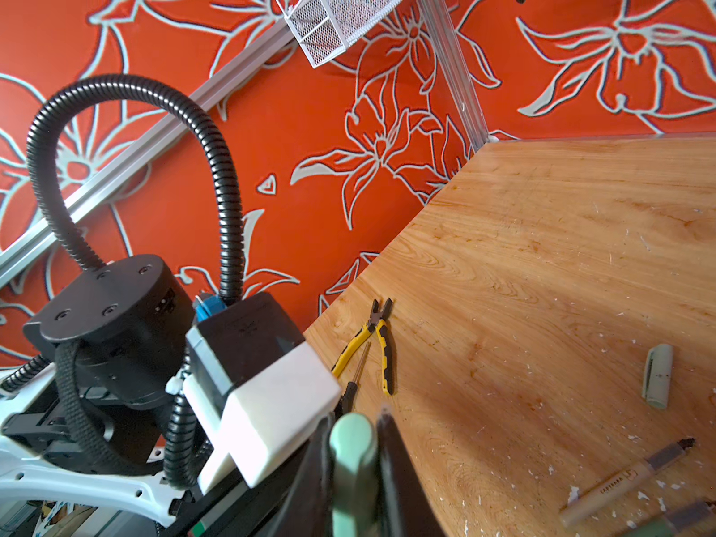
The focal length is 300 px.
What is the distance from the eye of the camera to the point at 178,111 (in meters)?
0.111

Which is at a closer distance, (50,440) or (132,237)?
(50,440)

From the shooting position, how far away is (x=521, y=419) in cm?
32.8

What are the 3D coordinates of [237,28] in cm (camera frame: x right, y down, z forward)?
(-20.1, -37.5, 48.9)

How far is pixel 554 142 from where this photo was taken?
591 mm

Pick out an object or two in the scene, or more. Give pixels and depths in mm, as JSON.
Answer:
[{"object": "mint cap", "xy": [353, 470], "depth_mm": 71}]

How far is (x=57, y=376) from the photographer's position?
13.7 cm

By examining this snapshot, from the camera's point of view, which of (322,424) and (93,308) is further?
(93,308)

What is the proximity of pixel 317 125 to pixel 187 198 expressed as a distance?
0.275 metres

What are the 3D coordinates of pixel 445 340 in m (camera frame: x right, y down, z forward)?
(0.128, 0.098, 0.445)

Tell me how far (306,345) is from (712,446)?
34.8 cm

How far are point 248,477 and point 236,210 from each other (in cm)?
8.7

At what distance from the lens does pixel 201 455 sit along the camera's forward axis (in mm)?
134

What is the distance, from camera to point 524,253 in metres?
0.462

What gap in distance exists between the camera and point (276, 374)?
93 millimetres

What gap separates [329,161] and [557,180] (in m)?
0.426

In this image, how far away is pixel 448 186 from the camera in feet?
2.312

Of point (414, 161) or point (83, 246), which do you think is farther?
point (414, 161)
